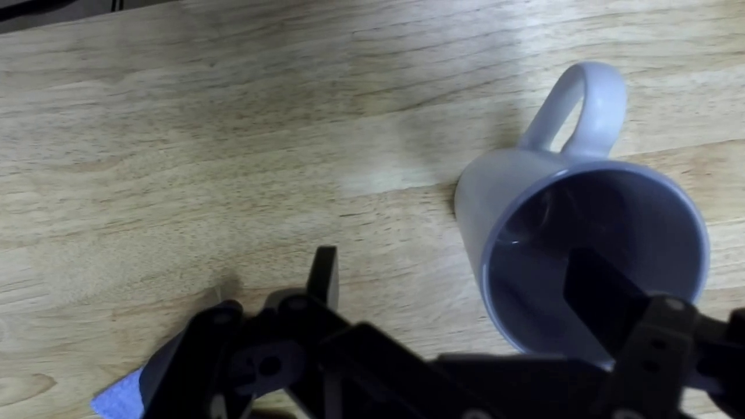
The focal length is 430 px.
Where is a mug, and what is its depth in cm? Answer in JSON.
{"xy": [547, 202], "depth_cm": 27.4}
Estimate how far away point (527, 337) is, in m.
0.18
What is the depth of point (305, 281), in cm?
30.6
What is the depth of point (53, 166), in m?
0.29
